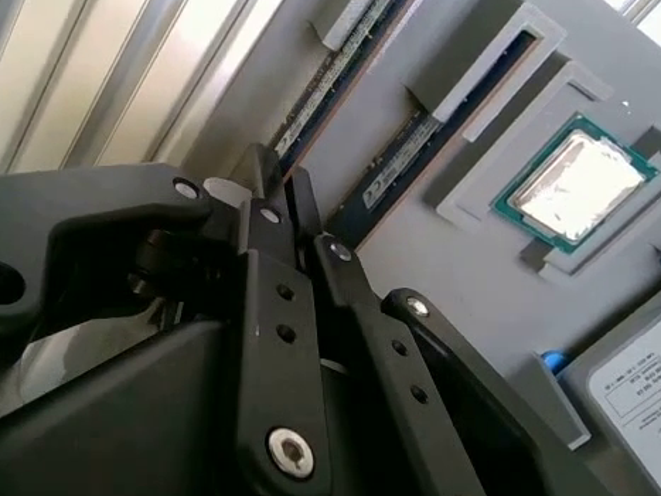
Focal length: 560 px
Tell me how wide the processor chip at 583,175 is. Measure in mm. 36 mm
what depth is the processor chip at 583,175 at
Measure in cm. 16.9 cm
